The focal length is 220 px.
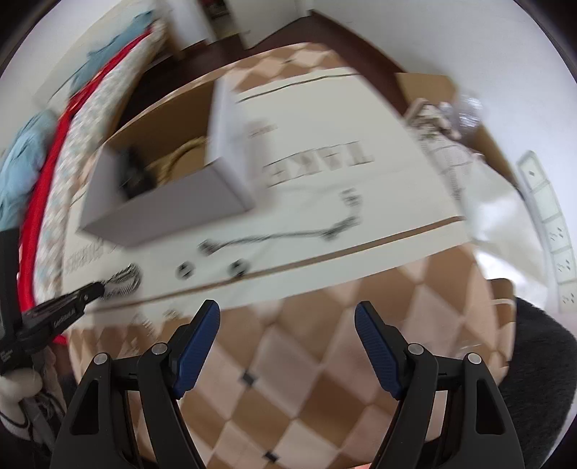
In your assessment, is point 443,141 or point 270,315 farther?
point 443,141

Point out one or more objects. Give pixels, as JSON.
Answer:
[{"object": "white power strip", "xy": [548, 224]}]

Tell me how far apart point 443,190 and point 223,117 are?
0.655ft

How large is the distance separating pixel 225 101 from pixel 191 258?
143 mm

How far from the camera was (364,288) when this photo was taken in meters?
0.157

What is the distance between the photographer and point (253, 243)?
0.183 metres

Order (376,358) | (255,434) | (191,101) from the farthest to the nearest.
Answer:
1. (191,101)
2. (255,434)
3. (376,358)

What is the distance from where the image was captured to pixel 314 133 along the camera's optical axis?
0.203m

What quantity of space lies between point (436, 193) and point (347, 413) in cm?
20.1

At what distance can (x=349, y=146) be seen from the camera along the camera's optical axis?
7.54 inches

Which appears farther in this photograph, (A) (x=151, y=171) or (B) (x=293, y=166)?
(A) (x=151, y=171)

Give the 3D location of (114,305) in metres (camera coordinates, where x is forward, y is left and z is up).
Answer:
(0.199, 0.206, -0.071)

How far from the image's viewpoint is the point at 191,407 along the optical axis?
6.03 inches

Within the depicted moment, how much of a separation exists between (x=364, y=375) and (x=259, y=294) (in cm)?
10.4

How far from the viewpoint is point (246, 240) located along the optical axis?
0.607ft

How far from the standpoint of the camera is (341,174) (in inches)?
7.29

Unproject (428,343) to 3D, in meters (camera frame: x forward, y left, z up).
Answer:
(0.134, -0.109, -0.076)

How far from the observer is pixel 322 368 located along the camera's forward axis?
14.7 cm
